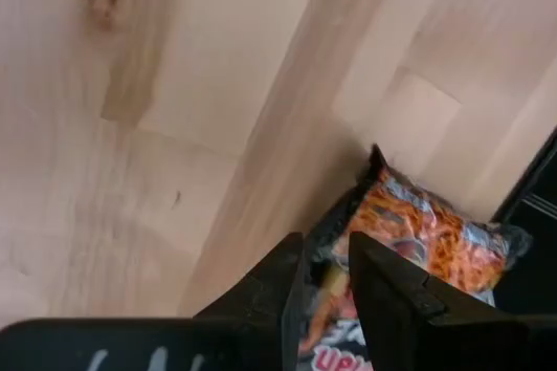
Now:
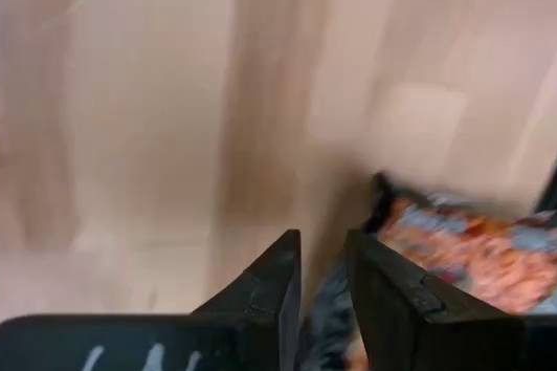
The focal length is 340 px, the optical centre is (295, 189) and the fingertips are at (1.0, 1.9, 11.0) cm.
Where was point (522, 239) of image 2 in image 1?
[473, 235]
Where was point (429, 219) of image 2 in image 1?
[403, 193]
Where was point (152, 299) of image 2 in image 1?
[178, 196]
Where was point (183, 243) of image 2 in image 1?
[219, 155]
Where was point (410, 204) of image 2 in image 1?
[390, 177]
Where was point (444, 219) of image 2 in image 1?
[414, 197]
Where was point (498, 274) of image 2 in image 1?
[451, 257]
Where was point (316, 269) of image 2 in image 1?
[306, 217]
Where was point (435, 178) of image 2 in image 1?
[418, 173]
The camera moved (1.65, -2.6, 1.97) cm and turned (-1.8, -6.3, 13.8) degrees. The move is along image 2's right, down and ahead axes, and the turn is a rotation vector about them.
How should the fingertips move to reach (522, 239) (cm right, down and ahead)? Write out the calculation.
Match in image 1: (473, 235)
Lens distortion: small
With the camera's turn undone = (473, 235) rotated by (1.8, 6.3, -13.8) degrees = (528, 176)
Shift in y = 176 - 239 = -63 px
Pixels from centre = 176 - 189 = -13 px
Depth = (focal length * move down - pixels from centre * move ahead) / shift = (340 * (-2.6) - (-13) * 1.97) / (-63) = (-884 - (-25.61)) / (-63) = -858.39 / (-63) = 13.6 cm
Right of the camera = (x - centre x) * depth / focal length = (522 - 295) * 13.6 / 340 = 9.1 cm
Down from the camera = (y - centre y) * depth / focal length = (239 - 189) * 13.6 / 340 = 2.0 cm
From the fingertips = (right, down, depth) - fingertips = (9.1, 2.0, 13.6) - (1.0, 1.9, 11.0) = (8.1, 0.1, 2.6) cm
Would the fingertips close on that exact spot? no
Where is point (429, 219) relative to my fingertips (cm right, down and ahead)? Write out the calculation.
Match in image 1: (403, 193)
Lens distortion: small
With the camera's turn undone = (403, 193) rotated by (1.8, 6.3, -13.8) degrees = (442, 151)
Shift in y = 151 - 219 = -68 px
Pixels from centre = 151 - 189 = -38 px
Depth = (focal length * move down - pixels from centre * move ahead) / shift = (340 * (-2.6) - (-38) * 1.97) / (-68) = (-884 - (-74.86)) / (-68) = -809.14 / (-68) = 11.9 cm
Right of the camera = (x - centre x) * depth / focal length = (429 - 295) * 11.9 / 340 = 4.7 cm
Down from the camera = (y - centre y) * depth / focal length = (219 - 189) * 11.9 / 340 = 1.1 cm
From the fingertips = (right, down, depth) - fingertips = (4.7, 1.1, 11.9) - (1.0, 1.9, 11.0) = (3.7, -0.8, 0.9) cm
Would the fingertips close on that exact spot? maybe
